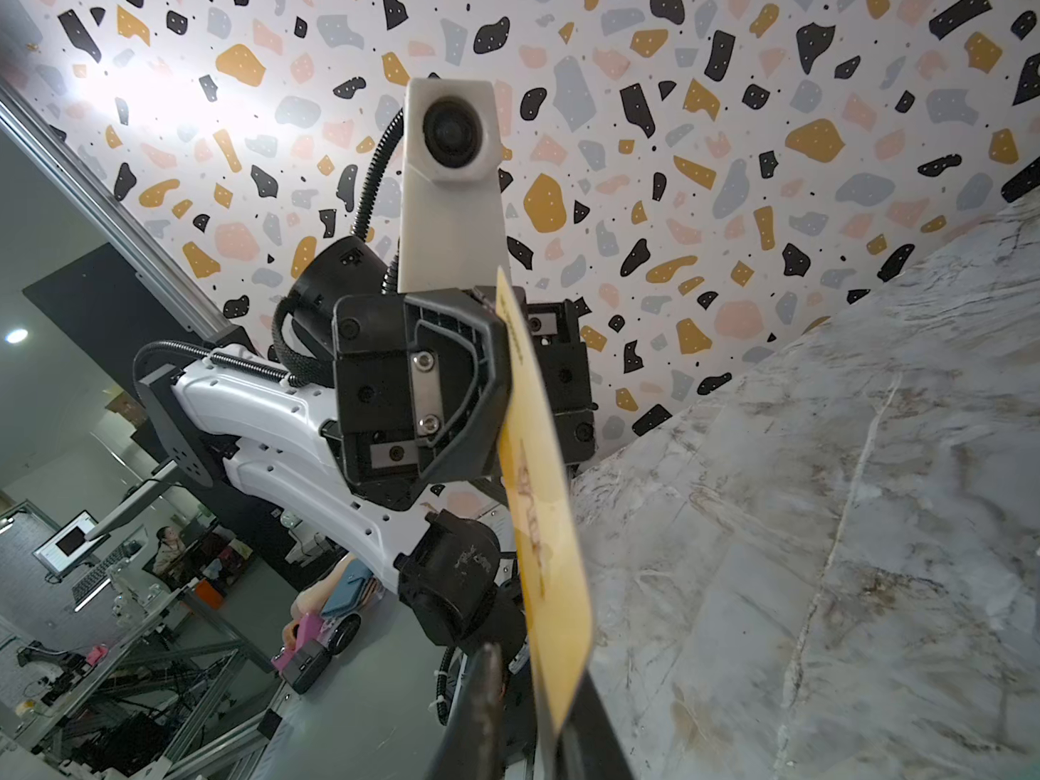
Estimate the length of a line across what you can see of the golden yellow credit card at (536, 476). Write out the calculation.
Real size ~ 8.8 cm
Opposite edges: (506, 277), (571, 703)
Apparent size = sqrt((571 - 506)**2 + (703 - 277)**2) = 431 px
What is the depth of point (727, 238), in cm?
61.1
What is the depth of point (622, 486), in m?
0.582
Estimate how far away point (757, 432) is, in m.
0.494
